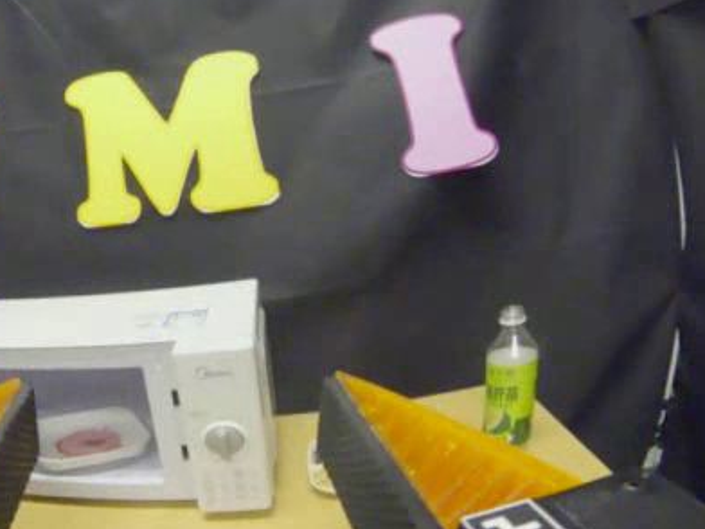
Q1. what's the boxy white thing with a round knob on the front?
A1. it's a microwave.

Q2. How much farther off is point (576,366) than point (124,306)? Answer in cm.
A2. 29.9 centimetres

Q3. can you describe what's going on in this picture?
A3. a white microwave and a bottle with a green label sit on a light wooden table in front of a black cloth backdrop. a yellow letter m and a pinkish-purple letter i hang on the cloth. parts of a gripper with orange inner surfaces show at the bottom.

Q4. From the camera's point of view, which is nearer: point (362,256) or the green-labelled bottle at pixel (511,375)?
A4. the green-labelled bottle at pixel (511,375)

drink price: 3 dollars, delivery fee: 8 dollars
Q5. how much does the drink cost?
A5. 3 dollars

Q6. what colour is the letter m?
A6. yellow

